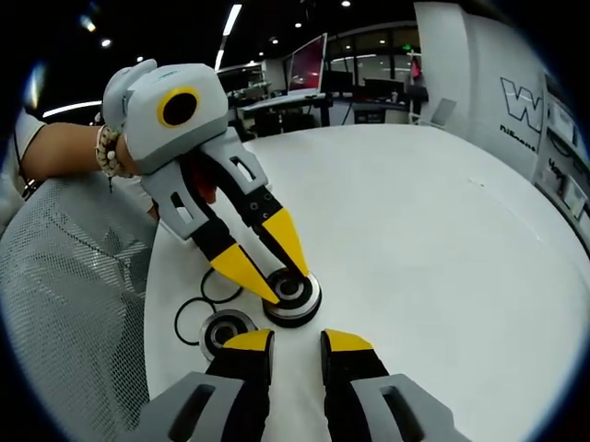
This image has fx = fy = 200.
Q: Estimate the camera's range to the point at (187, 147).
[A] 0.109 meters
[B] 1.067 meters
[C] 0.233 meters
[D] 0.499 meters
A: [A]
Q: In three-dimensional space, how far apart are the point at (345, 193) and the point at (318, 144)?
[A] 0.446 meters
[B] 0.813 meters
[C] 0.244 meters
A: [C]
Q: I want to know how far the point at (318, 144) is from the camera.
[A] 0.714 meters
[B] 0.433 meters
A: [B]
Q: The point at (326, 226) further away than the point at (322, 106)?
[A] Yes
[B] No
A: [B]
Q: If I'm looking through this camera, how far away is the point at (350, 272)?
[A] 0.161 meters
[B] 0.344 meters
A: [A]
Q: I'm checking: the point at (345, 193) further than 0.12 meters from the camera?
[A] No
[B] Yes
A: [B]
Q: Estimate the distance that separates the point at (350, 272) and the point at (403, 195).
[A] 0.318 meters
[B] 0.160 meters
A: [B]
